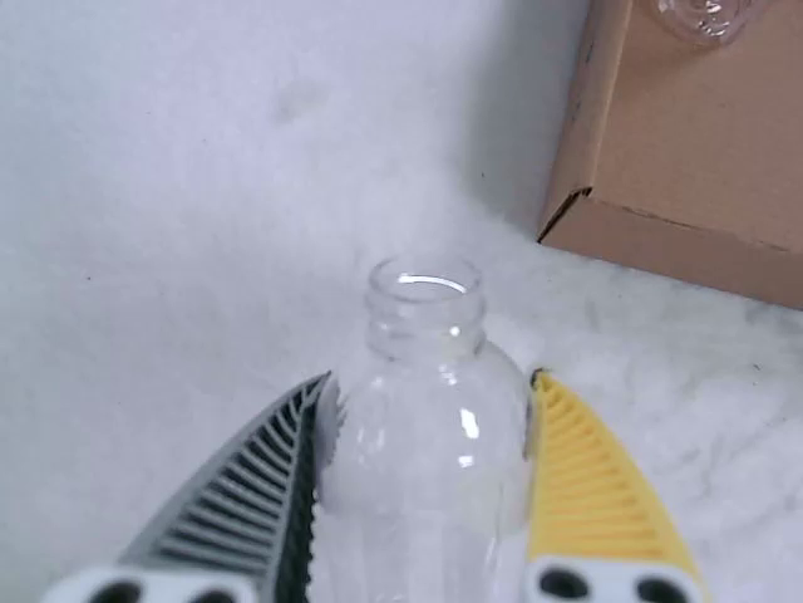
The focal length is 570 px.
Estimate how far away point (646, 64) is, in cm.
21.0
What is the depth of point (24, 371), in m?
0.20
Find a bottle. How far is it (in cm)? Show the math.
Pixel: (424, 474)
Edge pixels: (318, 430), (527, 430)
Size in pixels = 527 - 318 = 209 px
Real size ~ 4.1 cm
Depth = focal length * real size / size in pixels = 570 * 4.1 / 209 = 11.2 cm
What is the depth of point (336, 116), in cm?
21.3
